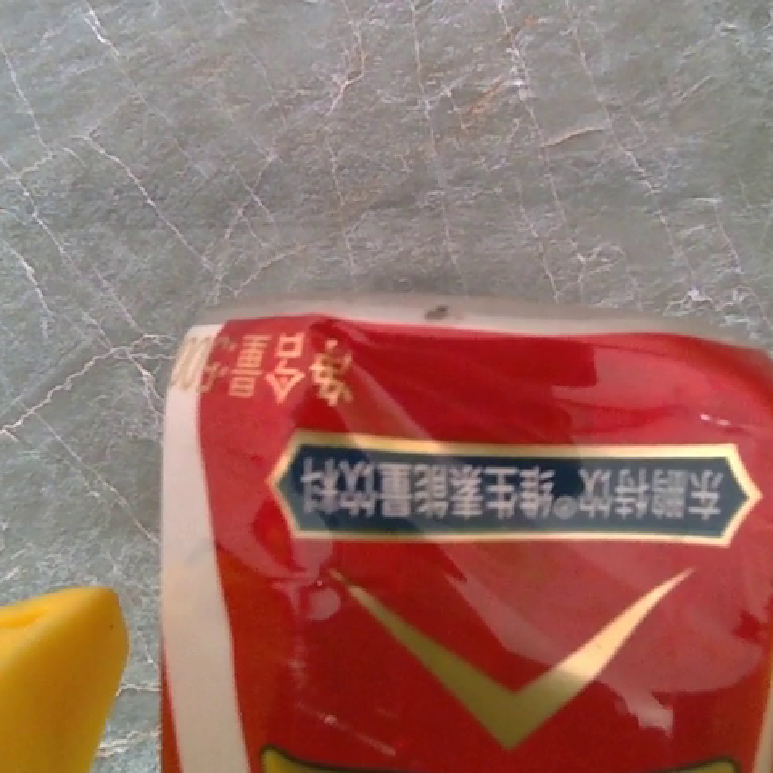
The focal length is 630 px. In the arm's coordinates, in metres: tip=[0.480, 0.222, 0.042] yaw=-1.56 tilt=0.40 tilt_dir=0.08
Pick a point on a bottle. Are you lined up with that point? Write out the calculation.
Bottle: at (483, 566)
Going straight down, the gripper lands at: (414, 567)
Error right in the picture ≈ 0.006 m
Error up in the picture ≈ 0.023 m
Picture right, in the arm's axes = (cos(yaw), sin(yaw)) = (cos(-1.56), sin(-1.56)) = (0.011, -1.000)
Picture up, in the arm's axes = (-sin(yaw), cos(yaw)) = (1.000, 0.011)
Move = error right × picture right + error up × picture up = 0.006 × (0.011, -1.000) + 0.023 × (1.000, 0.011) = (0.023, -0.006) m
New position = tip + move = (0.480, 0.222) + (0.023, -0.006) = (0.503, 0.216) m
Length of the move = √(0.023² + (-0.006)²) = 0.024 m
Lined up (within 0.02 m)? 0.024 ≥ 0.02, so no
